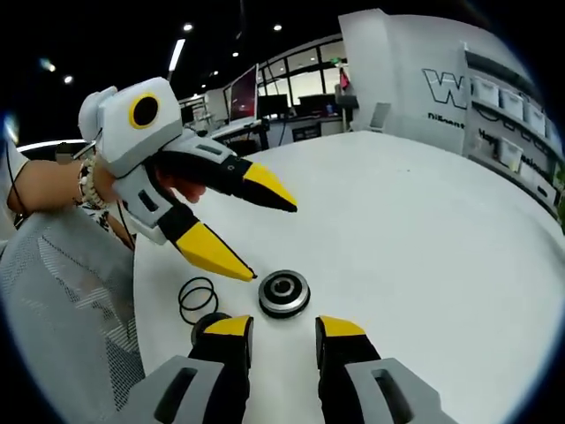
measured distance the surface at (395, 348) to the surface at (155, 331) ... 215 mm
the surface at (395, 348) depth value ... 101 mm
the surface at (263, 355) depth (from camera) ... 116 mm
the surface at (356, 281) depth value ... 162 mm
